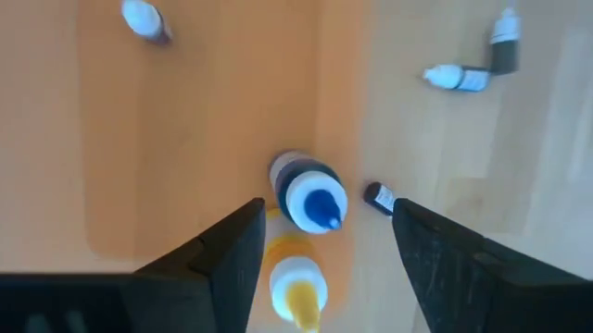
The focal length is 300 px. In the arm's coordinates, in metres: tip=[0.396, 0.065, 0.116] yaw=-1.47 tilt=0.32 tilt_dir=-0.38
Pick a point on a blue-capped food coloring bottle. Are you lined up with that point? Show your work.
Blue-capped food coloring bottle: at (312, 197)
Going straight down, the gripper lands at: (314, 205)
Gap right in the image ≈ 0.000 m
Gap up in the image ≈ 0.003 m
Image right, in the arm's axes = (cos(yaw), sin(yaw)) = (cos(-1.47), sin(-1.47)) = (0.101, -0.995)
Image up, in the arm's axes = (-sin(yaw), cos(yaw)) = (0.995, 0.101)
Move = gap right × image right + gap up × image up = 0.000 × (0.101, -0.995) + 0.003 × (0.995, 0.101) = (0.003, 0.000) m
Target = tip + move = (0.396, 0.065) + (0.003, 0.000) = (0.399, 0.065) m
Length of the move = √(0.003² + 0.000²) = 0.003 m
Lined up (within 0.02 m)? 0.003 < 0.02, so yes
